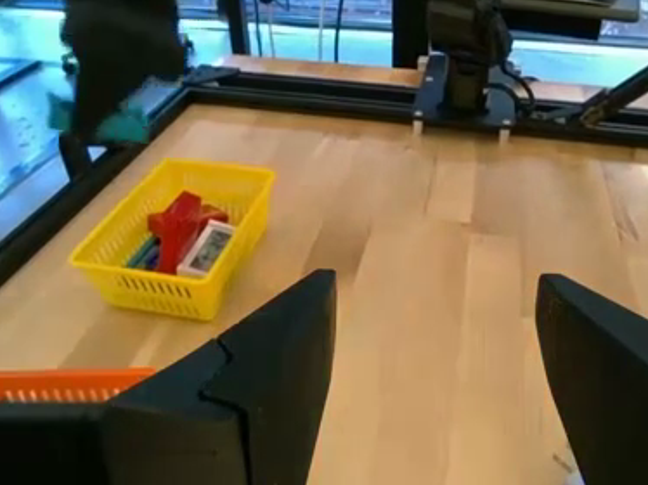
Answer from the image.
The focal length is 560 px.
1. which direction does the orange bin at pixel (x=56, y=385) need to be dragged to reach the yellow bin at pixel (x=233, y=186), right or left?
(A) right
(B) left
(A) right
2. When the yellow bin at pixel (x=233, y=186) is moved over to the orange bin at pixel (x=56, y=385), does it end up farther from the camera or closer to it?
(A) closer
(B) farther
(A) closer
3. With the yellow bin at pixel (x=233, y=186) as the fixed target, is the orange bin at pixel (x=56, y=385) moved down or up in the image?
(A) down
(B) up
(B) up
